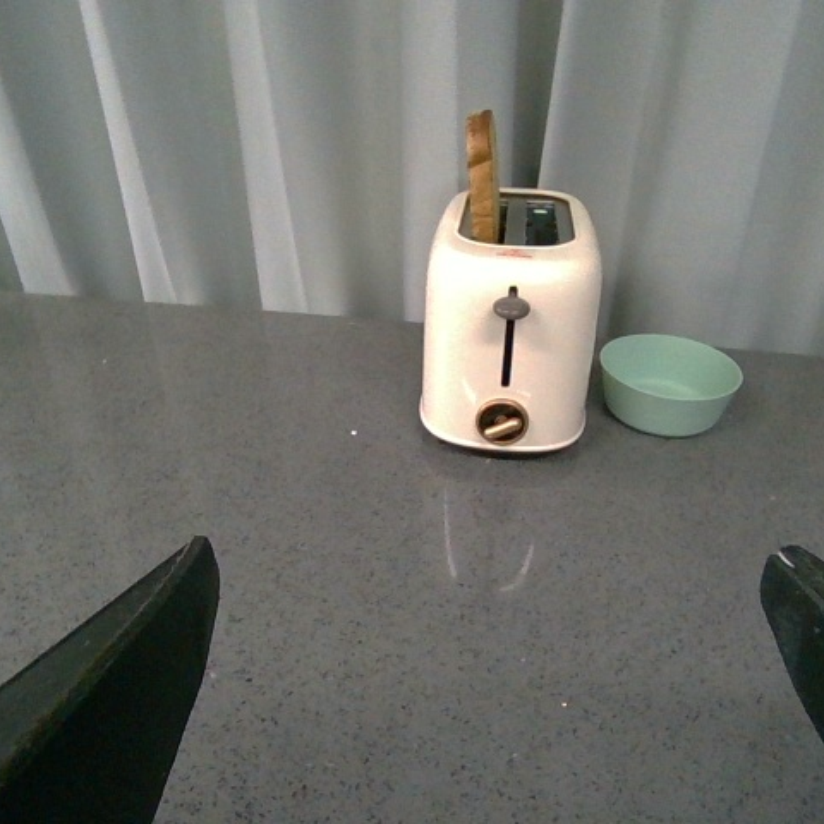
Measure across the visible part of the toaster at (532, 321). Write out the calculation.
True span ≈ 12.0 cm
Endpoints: (427, 311), (594, 328)
Span in pixels = √((594 - 427)² + (328 - 311)²) = 168 px
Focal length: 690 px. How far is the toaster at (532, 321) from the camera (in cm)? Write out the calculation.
Distance = focal length × true span / span in pixels = 690 × 12.0 / 168 = 49.3 cm
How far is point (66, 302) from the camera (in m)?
0.836
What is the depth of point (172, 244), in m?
0.765
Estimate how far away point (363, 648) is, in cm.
38.7
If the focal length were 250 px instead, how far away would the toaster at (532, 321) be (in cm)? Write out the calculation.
Distance = focal length × true span / span in pixels = 250 × 12.0 / 168 = 17.9 cm
